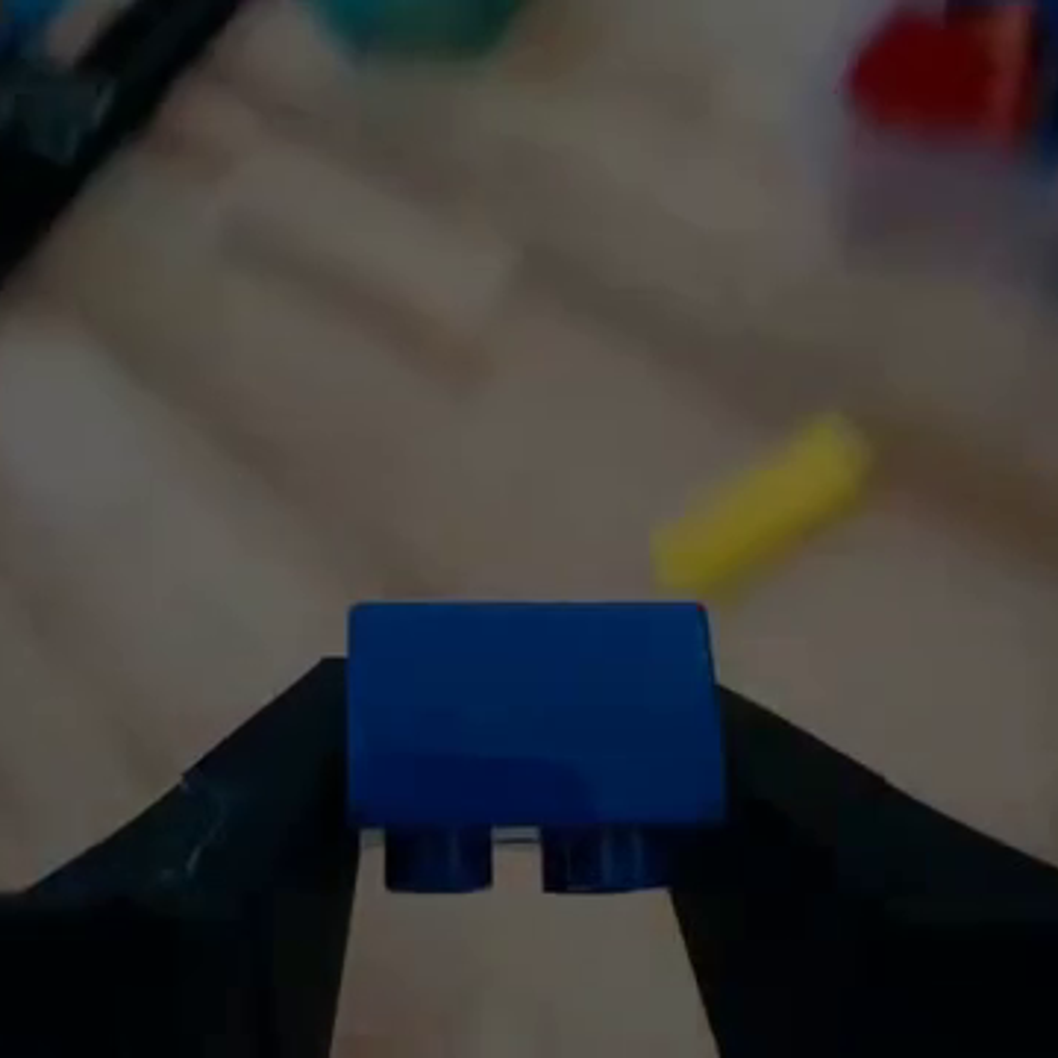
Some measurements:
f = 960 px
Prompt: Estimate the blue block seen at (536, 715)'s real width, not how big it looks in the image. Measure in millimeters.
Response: 19 mm

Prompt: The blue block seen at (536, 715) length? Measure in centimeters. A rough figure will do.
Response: 3 cm

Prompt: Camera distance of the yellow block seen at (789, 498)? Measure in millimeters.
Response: 304 mm

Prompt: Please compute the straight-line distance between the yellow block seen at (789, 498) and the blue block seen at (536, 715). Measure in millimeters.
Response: 247 mm

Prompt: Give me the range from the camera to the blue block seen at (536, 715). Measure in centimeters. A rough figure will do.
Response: 8 cm

